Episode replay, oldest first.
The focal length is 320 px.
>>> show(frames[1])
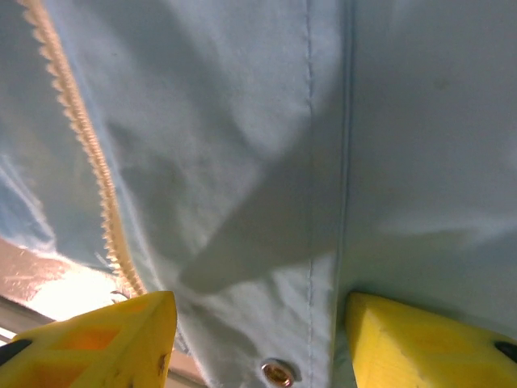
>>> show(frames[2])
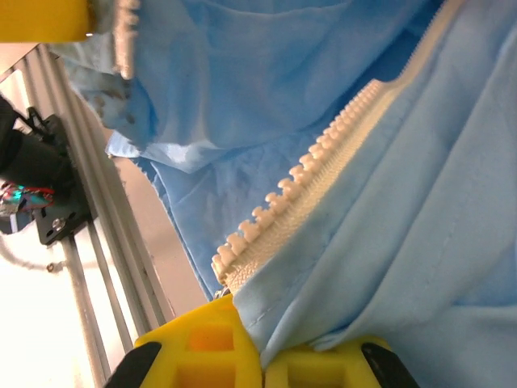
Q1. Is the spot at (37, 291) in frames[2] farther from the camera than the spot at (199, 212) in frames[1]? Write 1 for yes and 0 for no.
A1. 1

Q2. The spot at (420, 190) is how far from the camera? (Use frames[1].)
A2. 6.3 cm

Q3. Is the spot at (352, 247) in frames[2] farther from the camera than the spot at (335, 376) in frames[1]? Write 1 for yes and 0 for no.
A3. 0

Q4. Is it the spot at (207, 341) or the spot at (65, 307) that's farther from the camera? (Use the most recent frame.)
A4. the spot at (65, 307)

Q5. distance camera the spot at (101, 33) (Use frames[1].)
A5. 6.7 cm

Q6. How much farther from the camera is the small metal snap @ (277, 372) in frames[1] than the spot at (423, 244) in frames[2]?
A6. 4.1 cm

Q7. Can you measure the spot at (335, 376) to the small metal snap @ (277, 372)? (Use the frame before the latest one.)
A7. 1.9 cm

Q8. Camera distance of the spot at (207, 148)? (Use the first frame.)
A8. 7.2 cm

